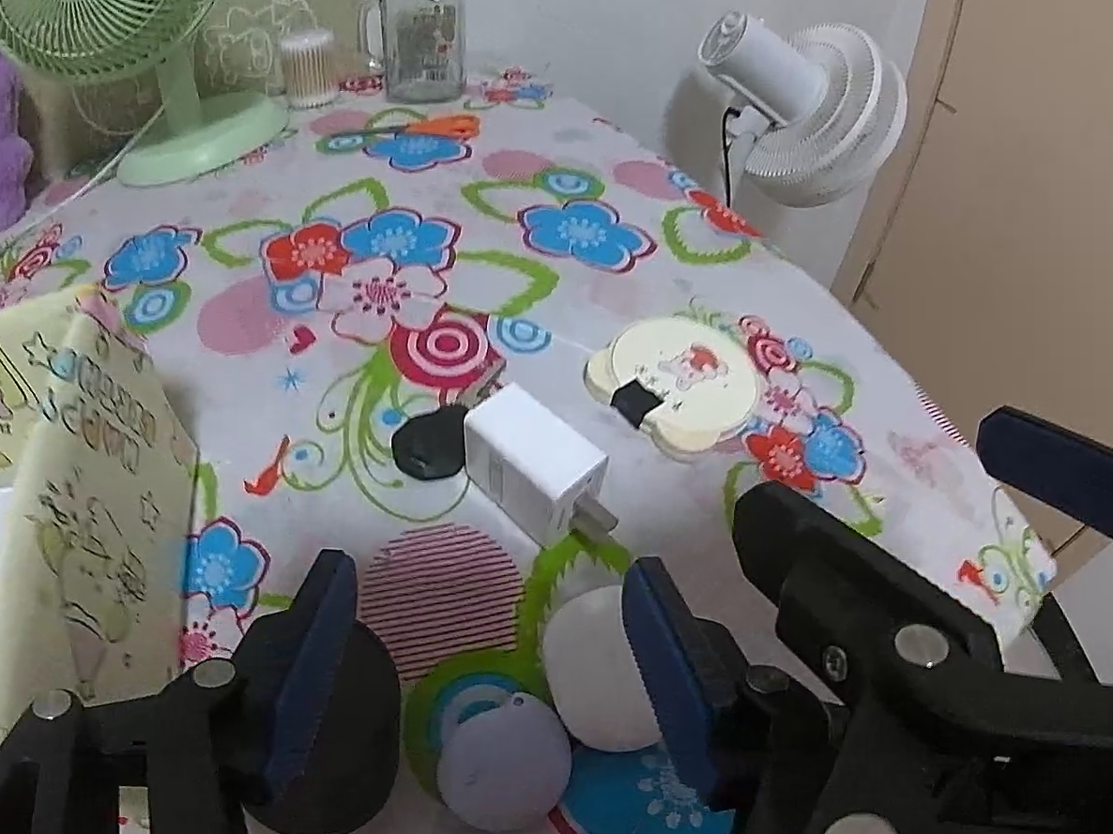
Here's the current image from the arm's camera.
> In comparison with the white charger plug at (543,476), is the yellow patterned box at (43,399) positioned left or right in the photo?
Left.
> To reach the yellow patterned box at (43,399), which is stationary, would the white charger plug move closer to the camera or farther from the camera?
Closer.
